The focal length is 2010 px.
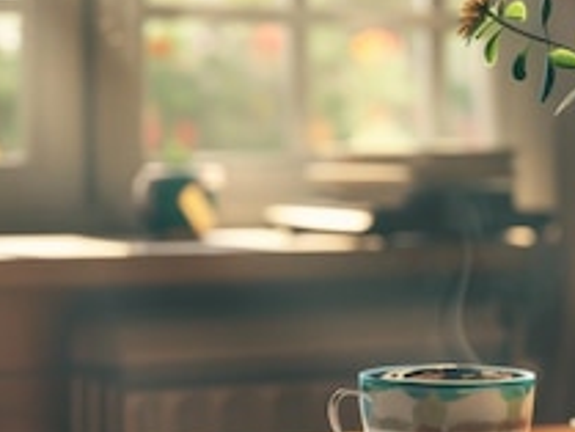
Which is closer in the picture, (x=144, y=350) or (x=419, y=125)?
(x=144, y=350)

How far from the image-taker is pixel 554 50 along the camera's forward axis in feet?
4.97

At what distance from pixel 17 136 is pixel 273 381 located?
1.75ft

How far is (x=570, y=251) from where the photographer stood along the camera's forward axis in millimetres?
3155

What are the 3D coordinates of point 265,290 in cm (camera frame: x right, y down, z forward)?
(-3, 11, 295)

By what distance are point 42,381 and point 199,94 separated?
56 cm

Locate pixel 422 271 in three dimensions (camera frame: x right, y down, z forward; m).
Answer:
(0.20, 0.08, 2.97)

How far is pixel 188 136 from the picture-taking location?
10.3 feet

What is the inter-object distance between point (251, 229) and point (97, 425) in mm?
517

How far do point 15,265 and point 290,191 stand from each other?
682 mm

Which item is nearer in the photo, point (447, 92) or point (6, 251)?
point (6, 251)

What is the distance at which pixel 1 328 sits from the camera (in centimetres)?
277

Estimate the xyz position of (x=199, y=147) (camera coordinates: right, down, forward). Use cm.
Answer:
(-14, -11, 319)

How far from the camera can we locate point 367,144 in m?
3.30

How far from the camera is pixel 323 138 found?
3285mm

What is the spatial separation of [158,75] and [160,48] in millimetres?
43

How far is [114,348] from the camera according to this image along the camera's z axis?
2.77 m

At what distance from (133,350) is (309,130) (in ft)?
1.94

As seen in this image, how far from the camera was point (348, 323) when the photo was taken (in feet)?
9.86

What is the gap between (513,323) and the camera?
3092 mm
